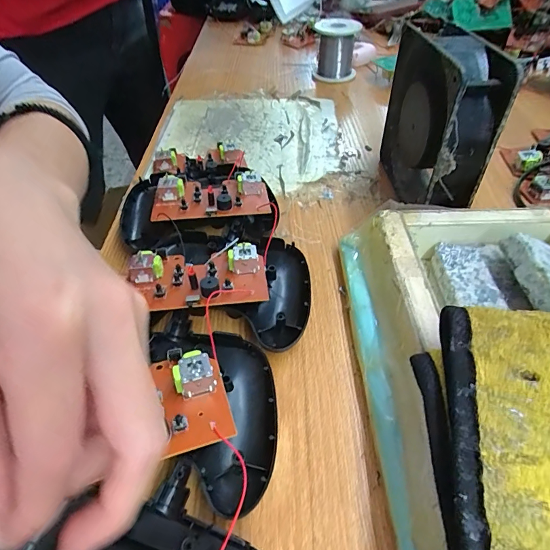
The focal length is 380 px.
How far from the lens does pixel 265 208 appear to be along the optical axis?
295 mm

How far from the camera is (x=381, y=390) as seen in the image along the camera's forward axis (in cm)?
20.5

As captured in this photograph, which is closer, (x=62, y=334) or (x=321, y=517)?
(x=62, y=334)

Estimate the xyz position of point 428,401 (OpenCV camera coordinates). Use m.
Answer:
(0.066, 0.054, 0.163)

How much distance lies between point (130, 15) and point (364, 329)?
757 millimetres

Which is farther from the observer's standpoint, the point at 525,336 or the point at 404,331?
the point at 404,331

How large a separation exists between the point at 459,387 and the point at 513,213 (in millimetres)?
162

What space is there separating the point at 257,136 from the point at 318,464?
34.7cm

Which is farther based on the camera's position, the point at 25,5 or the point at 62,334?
the point at 25,5

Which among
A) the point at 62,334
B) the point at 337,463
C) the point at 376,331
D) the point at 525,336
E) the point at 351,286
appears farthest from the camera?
the point at 351,286

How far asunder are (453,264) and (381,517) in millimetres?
156

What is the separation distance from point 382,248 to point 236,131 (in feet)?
0.86

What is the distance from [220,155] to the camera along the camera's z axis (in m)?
0.38

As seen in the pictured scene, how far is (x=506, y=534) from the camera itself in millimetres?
122

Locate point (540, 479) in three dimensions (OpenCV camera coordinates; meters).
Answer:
(0.094, 0.072, 0.134)

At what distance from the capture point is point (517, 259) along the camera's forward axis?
0.746 ft

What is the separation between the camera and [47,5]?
2.053 feet

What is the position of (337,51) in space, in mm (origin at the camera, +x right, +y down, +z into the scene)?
(85, -304, 517)

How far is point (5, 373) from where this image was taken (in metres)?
0.10

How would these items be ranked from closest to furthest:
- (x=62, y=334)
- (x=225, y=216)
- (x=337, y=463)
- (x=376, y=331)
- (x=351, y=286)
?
(x=62, y=334), (x=337, y=463), (x=376, y=331), (x=351, y=286), (x=225, y=216)

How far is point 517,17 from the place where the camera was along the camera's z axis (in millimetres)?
624

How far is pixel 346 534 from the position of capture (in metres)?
0.17

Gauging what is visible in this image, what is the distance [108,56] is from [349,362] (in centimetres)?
74.4
